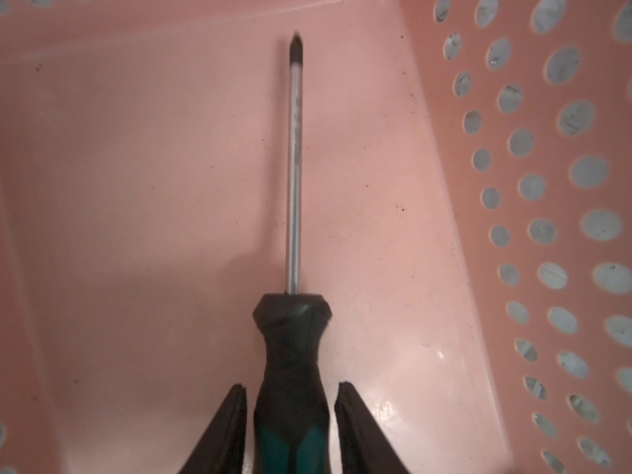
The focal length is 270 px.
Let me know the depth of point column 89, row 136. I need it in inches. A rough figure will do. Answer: 4 inches
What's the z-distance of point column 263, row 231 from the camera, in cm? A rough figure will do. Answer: 11 centimetres
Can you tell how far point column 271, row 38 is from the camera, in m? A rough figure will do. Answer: 0.11 metres
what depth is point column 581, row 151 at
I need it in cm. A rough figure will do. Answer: 8 centimetres
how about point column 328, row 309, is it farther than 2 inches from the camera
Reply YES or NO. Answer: YES
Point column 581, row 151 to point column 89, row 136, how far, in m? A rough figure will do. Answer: 0.16 metres
